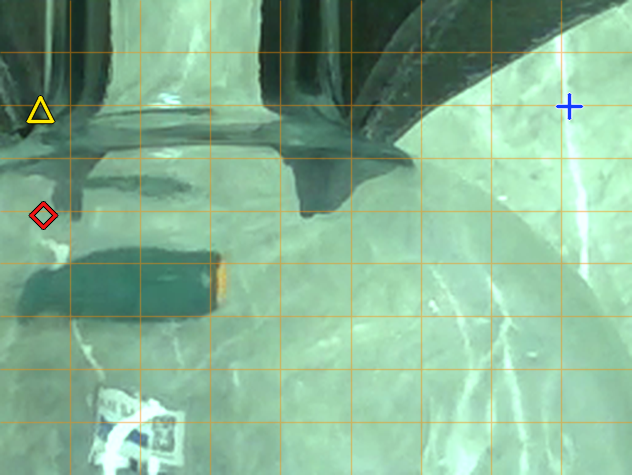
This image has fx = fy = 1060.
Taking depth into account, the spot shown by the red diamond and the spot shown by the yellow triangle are 11 millimetres apart.
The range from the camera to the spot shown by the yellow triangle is 111 millimetres.
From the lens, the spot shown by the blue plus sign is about 355 millimetres away.
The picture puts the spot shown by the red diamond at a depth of 111 millimetres.
